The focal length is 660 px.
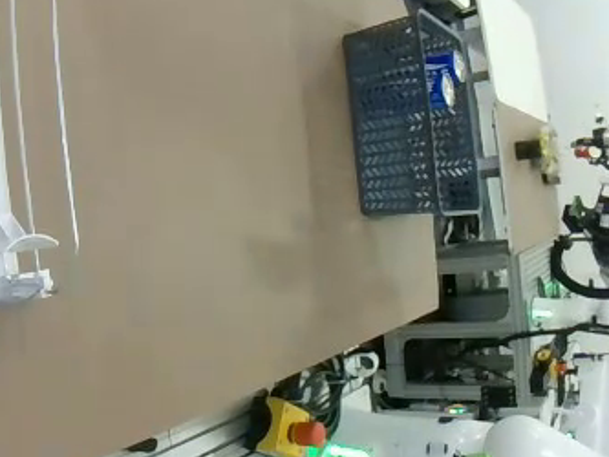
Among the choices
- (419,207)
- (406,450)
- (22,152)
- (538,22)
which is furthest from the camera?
(538,22)

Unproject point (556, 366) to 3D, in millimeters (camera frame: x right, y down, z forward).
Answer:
(1158, 603, 2819)

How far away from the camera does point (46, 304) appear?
1.592ft

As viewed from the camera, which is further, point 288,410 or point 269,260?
point 288,410

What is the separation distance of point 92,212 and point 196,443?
0.417 metres

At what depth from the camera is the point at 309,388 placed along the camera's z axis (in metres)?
1.071

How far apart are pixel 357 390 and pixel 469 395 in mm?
1919

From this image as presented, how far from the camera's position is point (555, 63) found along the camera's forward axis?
428.8cm

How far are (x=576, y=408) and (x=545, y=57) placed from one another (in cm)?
253.1

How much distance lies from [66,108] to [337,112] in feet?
1.594

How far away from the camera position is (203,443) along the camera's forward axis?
2.763 ft

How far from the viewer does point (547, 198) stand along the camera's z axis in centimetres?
335.3

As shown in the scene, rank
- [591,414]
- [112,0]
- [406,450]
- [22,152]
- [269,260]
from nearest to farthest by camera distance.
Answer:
[22,152]
[112,0]
[269,260]
[406,450]
[591,414]

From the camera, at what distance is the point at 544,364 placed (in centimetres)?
279.4

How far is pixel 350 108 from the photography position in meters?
0.969

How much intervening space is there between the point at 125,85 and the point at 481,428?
2.487ft

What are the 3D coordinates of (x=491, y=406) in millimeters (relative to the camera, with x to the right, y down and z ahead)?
(876, 807, 2904)

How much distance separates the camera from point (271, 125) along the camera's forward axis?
2.589ft

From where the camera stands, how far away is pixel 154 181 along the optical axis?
0.608 m

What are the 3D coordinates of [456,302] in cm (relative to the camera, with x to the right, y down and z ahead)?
(72.9, 34.3, 308.9)

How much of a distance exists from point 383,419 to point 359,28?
0.651 meters

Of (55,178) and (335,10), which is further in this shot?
(335,10)

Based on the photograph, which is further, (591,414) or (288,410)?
(591,414)
